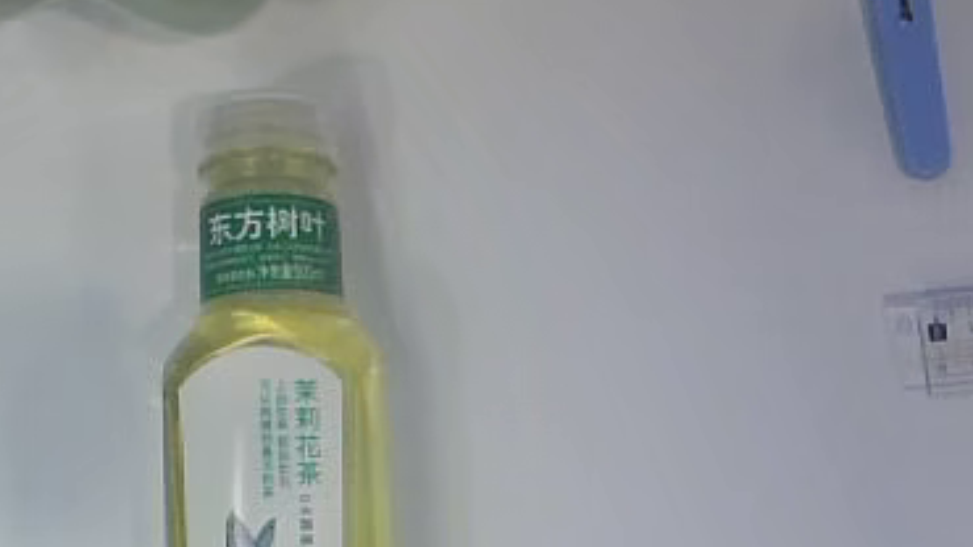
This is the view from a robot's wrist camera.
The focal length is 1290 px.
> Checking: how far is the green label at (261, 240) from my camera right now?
It's 359 millimeters away.
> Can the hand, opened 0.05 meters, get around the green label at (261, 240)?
Yes.
